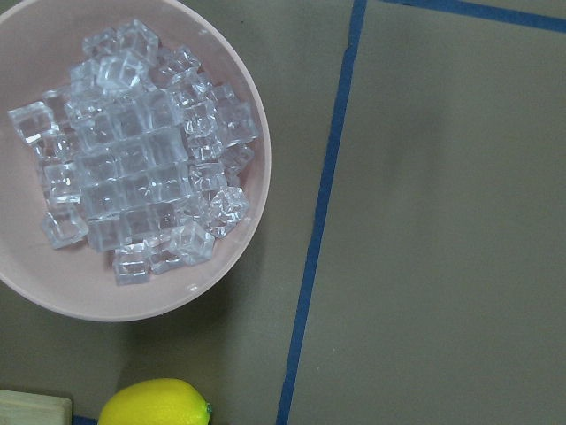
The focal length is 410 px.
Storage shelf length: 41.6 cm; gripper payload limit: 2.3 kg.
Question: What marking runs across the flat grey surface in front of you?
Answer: Dark blue lines

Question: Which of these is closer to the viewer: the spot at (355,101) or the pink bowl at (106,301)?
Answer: The pink bowl at (106,301)

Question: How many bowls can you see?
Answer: I can see one bowl.

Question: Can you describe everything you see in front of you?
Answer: A pale pink bowl holding many clear, ice-like cubes sits on a grey surface marked with dark blue lines. Below it is a yellow, lemon-like object with a green tip, and the corner of a pale object shows at the bottom left. The right side of the surface is empty.

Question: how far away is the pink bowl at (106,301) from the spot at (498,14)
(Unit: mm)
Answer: 361 millimetres

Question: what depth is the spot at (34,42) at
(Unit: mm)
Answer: 263 millimetres

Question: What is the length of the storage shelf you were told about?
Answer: The storage shelf is 41.6 cm long.

